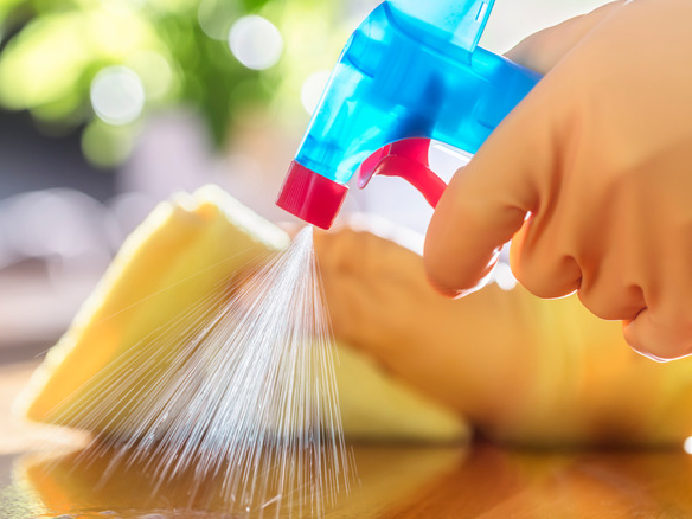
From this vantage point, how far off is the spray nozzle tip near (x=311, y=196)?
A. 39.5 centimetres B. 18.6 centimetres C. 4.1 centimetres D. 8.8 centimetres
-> A. 39.5 centimetres
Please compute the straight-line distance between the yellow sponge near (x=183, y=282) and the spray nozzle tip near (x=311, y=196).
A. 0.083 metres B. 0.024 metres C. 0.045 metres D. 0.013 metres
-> A. 0.083 metres
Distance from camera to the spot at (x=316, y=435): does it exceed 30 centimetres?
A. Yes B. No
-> A. Yes
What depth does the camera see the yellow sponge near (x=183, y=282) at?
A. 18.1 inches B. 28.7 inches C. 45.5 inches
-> A. 18.1 inches
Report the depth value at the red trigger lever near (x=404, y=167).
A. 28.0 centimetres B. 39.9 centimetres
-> B. 39.9 centimetres
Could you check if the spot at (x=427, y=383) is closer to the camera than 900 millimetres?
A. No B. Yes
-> B. Yes
